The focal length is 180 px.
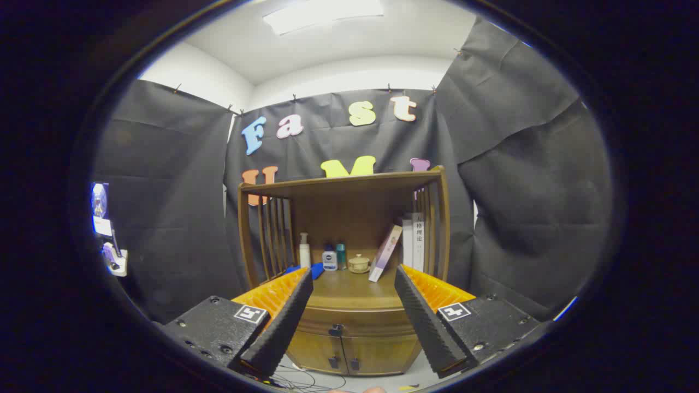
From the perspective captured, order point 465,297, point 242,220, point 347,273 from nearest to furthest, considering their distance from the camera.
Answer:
point 465,297 → point 242,220 → point 347,273

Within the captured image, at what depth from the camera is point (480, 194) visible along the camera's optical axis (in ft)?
2.687

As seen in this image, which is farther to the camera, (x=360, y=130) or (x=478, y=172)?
(x=360, y=130)

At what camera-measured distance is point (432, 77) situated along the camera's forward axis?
1.354 metres

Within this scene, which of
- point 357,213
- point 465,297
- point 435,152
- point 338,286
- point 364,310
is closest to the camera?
point 465,297

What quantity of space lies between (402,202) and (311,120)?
42.29 inches

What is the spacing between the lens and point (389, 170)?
1.121 metres

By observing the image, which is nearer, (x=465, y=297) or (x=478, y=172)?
(x=465, y=297)

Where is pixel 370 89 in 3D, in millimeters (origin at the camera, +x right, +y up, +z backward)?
(143, 1115, -1273)

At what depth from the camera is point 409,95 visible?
1203 mm

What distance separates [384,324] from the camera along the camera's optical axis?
35.1 centimetres

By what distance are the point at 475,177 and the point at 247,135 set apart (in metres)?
1.833

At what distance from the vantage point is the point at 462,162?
956 mm

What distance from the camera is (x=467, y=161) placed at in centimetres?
90.9

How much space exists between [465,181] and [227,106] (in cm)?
230.7

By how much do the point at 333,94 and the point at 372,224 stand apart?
4.409ft

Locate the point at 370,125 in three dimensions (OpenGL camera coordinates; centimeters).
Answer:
(11.9, 62.3, -119.3)

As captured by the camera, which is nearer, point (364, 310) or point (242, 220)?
point (364, 310)

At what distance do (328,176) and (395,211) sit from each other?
1.955 feet

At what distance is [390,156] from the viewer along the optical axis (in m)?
1.128

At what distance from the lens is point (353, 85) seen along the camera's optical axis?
4.896 feet

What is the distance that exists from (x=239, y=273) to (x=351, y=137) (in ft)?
4.856

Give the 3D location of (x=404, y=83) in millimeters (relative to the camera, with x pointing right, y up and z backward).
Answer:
(522, 1385, -1388)
